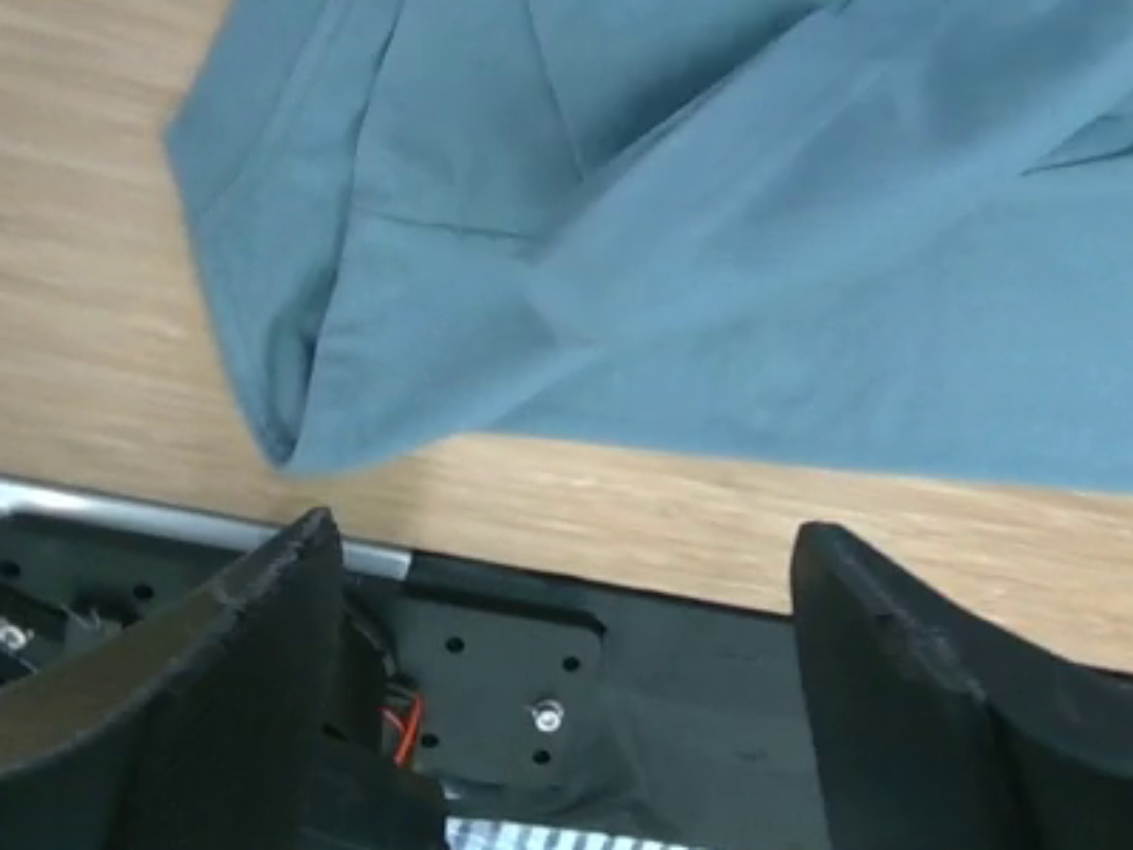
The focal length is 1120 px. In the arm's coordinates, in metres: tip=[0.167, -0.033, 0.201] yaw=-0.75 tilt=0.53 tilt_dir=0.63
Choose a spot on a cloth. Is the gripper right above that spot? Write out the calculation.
Cloth: pixel (927, 94)
Spot straight below the gripper: (510, 234)
Offset right in the picture ≈ 0.122 m
Offset up in the picture ≈ 0.040 m
Picture right, in the arm's axes = (cos(yaw), sin(yaw)) = (cos(-0.75), sin(-0.75)) = (0.732, -0.682)
Picture up, in the arm's axes = (-sin(yaw), cos(yaw)) = (0.682, 0.732)
Move = offset right * picture right + offset up * picture up = 0.122 * (0.732, -0.682) + 0.040 * (0.682, 0.732) = (0.117, -0.054) m
Target = tip + move = (0.167, -0.033) + (0.117, -0.054) = (0.284, -0.087) m
Length of the move = sqrt(0.117^2 + (-0.054)^2) = 0.129 m
Lined up (within 0.02 m)? 0.129 >= 0.02, so no
